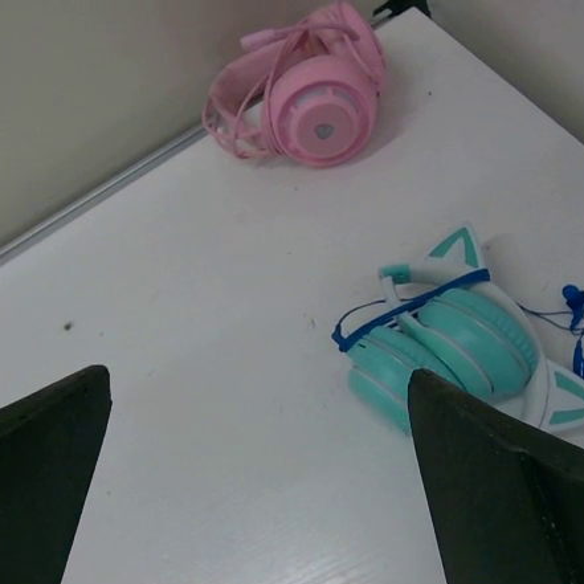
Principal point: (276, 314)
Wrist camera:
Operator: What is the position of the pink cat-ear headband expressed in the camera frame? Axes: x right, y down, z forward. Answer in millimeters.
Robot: (35, -218, 466)
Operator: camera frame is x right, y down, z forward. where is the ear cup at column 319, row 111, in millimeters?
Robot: (40, -186, 478)
